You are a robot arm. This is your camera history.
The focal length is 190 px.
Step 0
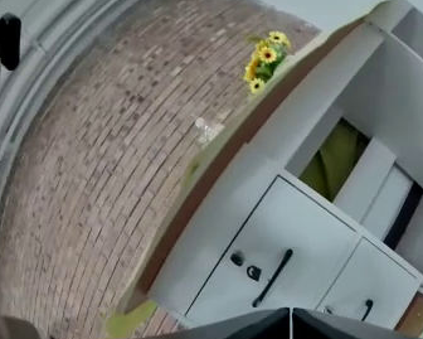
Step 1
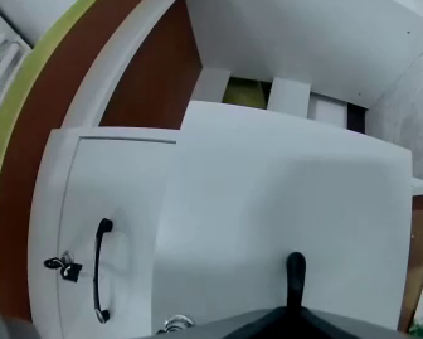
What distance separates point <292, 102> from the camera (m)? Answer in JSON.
{"estimate_m": 0.675}
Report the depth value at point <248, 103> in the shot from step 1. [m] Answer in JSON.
{"estimate_m": 0.813}
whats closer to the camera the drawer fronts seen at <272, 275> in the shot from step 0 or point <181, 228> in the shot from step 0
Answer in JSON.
{"estimate": "drawer fronts seen at <272, 275> in the shot from step 0"}
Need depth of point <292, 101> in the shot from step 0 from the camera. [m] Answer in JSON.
{"estimate_m": 0.353}
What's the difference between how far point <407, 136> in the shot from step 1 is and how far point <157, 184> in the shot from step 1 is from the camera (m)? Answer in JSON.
{"estimate_m": 0.155}
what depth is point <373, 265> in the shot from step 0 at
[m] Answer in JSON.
{"estimate_m": 0.222}
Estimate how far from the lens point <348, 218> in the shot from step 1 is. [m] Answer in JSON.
{"estimate_m": 0.089}
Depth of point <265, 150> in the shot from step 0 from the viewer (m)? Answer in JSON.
{"estimate_m": 0.338}
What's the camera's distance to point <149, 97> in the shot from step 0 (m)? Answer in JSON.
{"estimate_m": 1.145}
